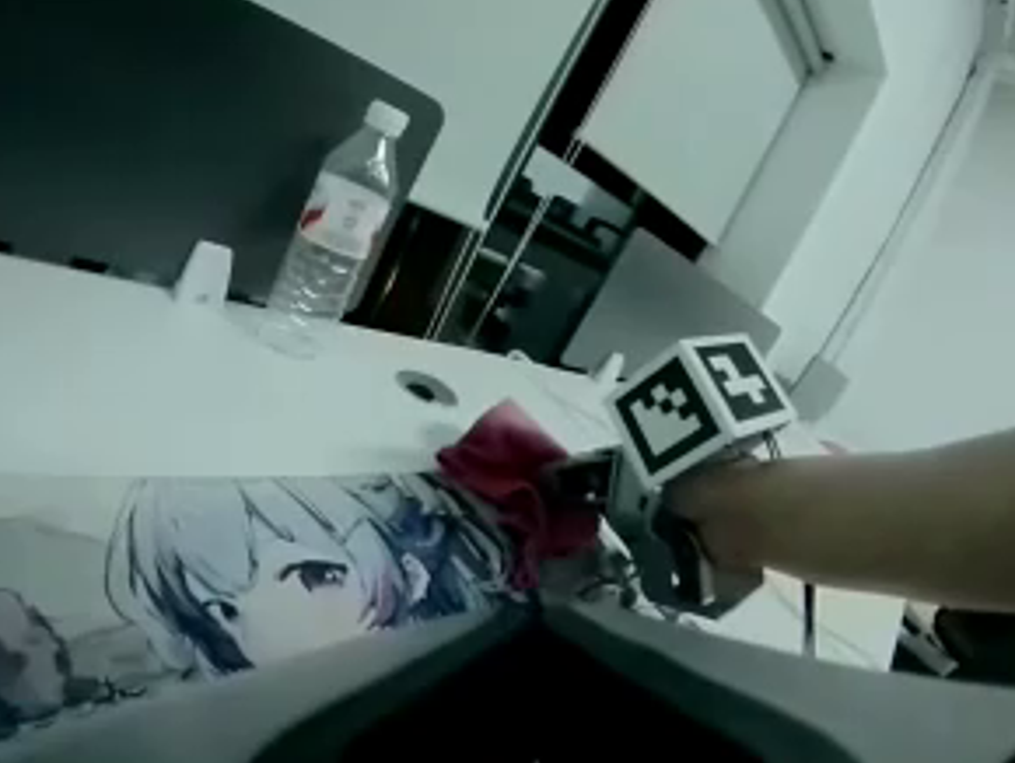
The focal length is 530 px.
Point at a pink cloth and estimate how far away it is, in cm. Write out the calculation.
Pixel: (505, 460)
Edges: (478, 422), (562, 555)
Apparent size = √((562 − 478)² + (555 − 422)²) = 157 px
Real size ≈ 12.3 cm
Distance = focal length × real size / apparent size = 530 × 12.3 / 157 = 41.5 cm
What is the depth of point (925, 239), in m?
2.173
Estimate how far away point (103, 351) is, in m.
0.302
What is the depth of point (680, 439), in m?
0.291
